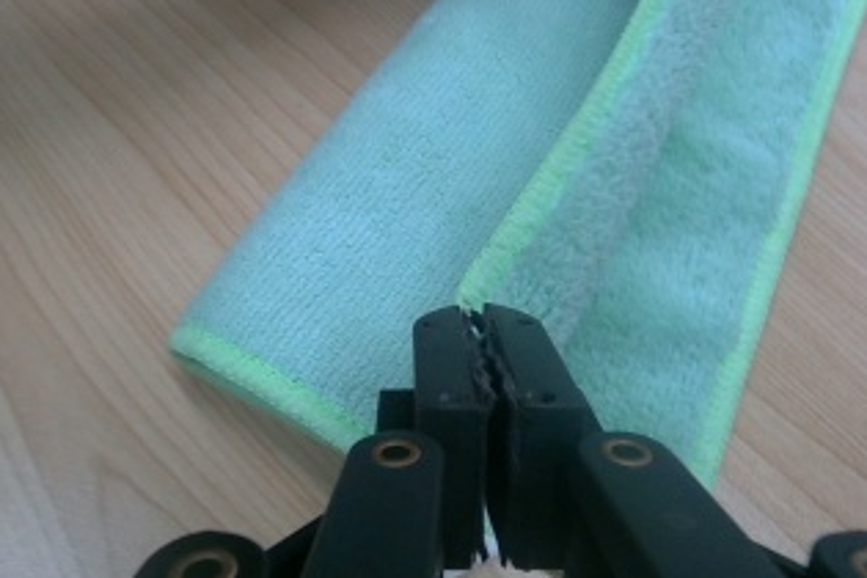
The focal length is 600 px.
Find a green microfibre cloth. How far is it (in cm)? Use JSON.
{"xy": [557, 169], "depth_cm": 15.4}
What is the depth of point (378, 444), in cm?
7.3
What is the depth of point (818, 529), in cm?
13.6
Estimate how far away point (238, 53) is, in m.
0.205
